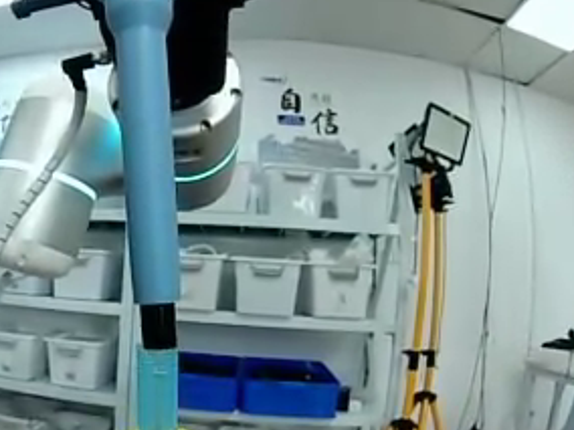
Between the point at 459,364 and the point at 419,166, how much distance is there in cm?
131.3

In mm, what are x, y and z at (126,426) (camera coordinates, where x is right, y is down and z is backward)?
(-667, 926, -1594)

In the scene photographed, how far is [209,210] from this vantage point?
181.0 centimetres

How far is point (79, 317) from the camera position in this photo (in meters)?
2.079

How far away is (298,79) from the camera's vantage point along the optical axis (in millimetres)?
2570

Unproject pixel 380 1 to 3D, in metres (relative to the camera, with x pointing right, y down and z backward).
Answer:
(0.609, -1.210, -2.190)

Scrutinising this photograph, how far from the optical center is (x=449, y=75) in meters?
2.724

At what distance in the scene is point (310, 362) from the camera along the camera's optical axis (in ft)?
7.182

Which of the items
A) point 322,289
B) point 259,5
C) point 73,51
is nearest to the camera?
point 322,289

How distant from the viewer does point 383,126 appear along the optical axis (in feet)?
8.432

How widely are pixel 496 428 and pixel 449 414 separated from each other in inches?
17.35

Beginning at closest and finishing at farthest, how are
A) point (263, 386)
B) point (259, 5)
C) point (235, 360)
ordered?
point (263, 386) → point (235, 360) → point (259, 5)

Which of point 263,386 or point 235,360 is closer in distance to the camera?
point 263,386

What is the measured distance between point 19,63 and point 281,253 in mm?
2194

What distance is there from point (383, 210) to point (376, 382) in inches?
36.83

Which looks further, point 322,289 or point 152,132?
point 322,289

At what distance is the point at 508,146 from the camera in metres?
2.694

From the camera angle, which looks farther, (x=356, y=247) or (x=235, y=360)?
(x=235, y=360)

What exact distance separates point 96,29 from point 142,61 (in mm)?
2770

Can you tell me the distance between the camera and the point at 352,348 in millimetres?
2296

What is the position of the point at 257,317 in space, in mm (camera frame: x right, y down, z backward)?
(-113, 416, -1700)

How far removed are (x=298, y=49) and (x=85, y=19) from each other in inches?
52.16

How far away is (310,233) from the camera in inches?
87.06
